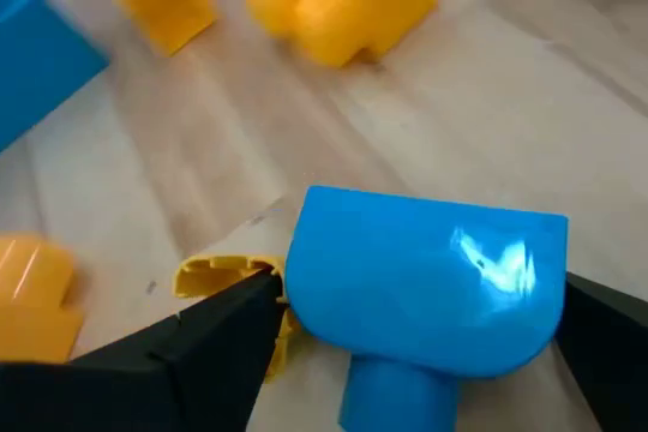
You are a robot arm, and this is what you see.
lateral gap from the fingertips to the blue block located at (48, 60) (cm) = left: 16.0
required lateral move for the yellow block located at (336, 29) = left
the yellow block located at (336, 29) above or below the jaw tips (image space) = above
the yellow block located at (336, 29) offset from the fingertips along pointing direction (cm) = 6.4
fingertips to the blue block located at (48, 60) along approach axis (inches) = 3.6
